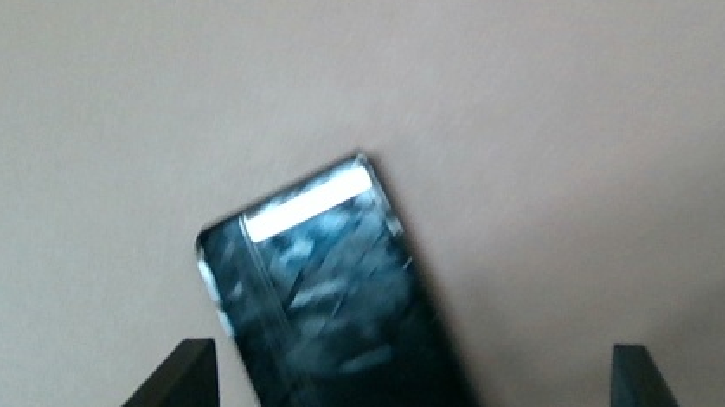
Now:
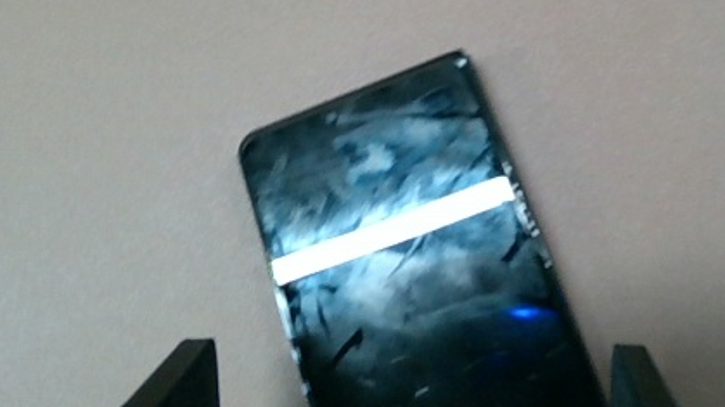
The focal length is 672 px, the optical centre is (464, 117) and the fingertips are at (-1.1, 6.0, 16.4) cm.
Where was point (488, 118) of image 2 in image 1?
[385, 201]
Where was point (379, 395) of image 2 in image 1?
out of view
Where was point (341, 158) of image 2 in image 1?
[274, 247]
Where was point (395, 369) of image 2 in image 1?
[330, 406]
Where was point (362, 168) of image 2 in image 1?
[290, 254]
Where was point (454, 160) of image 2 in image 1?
[359, 242]
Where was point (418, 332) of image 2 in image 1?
[343, 377]
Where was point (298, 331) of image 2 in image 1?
[254, 381]
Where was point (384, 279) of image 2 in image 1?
[314, 338]
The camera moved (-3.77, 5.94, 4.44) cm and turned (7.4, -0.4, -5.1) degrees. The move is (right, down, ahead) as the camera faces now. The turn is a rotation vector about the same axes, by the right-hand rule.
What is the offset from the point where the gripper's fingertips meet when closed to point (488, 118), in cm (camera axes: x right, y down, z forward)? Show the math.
Same point in image 1: (385, 201)
Lens distortion: small
With the camera's turn undone = (385, 201) rotated by (-7.4, 0.4, 5.1) degrees = (377, 283)
Shift in y = 283 - 118 = 165 px
Pixels from centre = 283 - 117 = 166 px
Depth = (focal length * move down - pixels from centre * move ahead) / shift = (672 * 5.94 - 166 * 4.44) / 165 = (3991.68 - 737.04) / 165 = 3254.64 / 165 = 19.7 cm
Right of the camera = (x - centre x) * depth / focal length = (488 - 464) * 19.7 / 672 = 0.7 cm
Down from the camera = (y - centre y) * depth / focal length = (118 - 117) * 19.7 / 672 = 0.0 cm
From the fingertips = (right, down, depth) - fingertips = (0.7, 0.0, 19.7) - (-1.1, 6.0, 16.4) = (1.8, -6.0, 3.3) cm
Would closing now pinch that exact spot? no
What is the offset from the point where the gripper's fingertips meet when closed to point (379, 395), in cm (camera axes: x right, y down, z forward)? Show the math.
Same point in image 1: out of view, so can't triangulate
Estimated depth ≈ 17.5 cm
Right of the camera = (x - centre x) * depth / focal length = (379 - 464) * 17.5 / 672 = -2.2 cm
Down from the camera = (y - centre y) * depth / focal length = (395 - 117) * 17.5 / 672 = 7.2 cm
From the fingertips = (right, down, depth) - fingertips = (-2.2, 7.2, 17.5) - (-1.1, 6.0, 16.4) = (-1.1, 1.2, 1.1) cm
Would closing now pinch that exact spot? maybe
